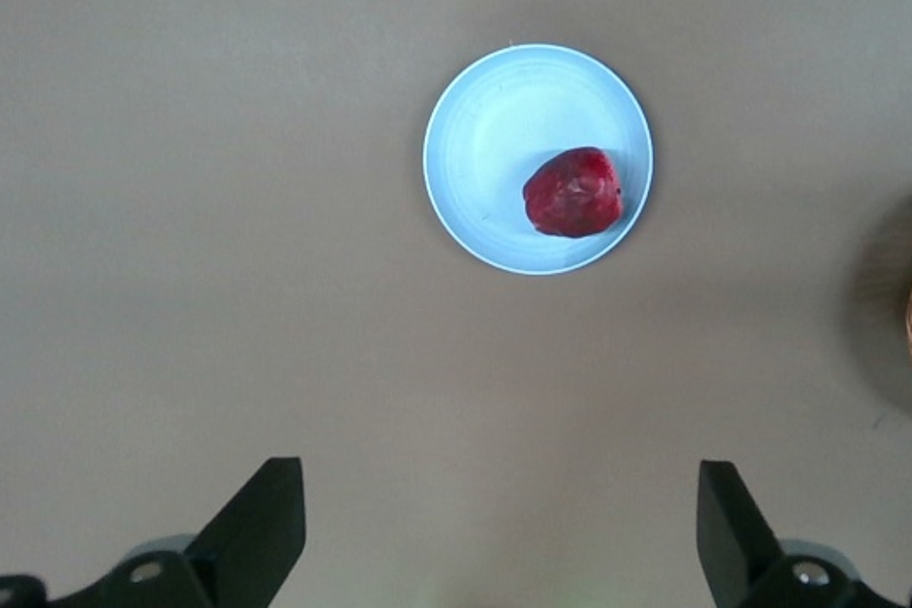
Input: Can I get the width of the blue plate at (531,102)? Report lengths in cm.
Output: 19.8
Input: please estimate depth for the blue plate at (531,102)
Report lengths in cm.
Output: 58.9
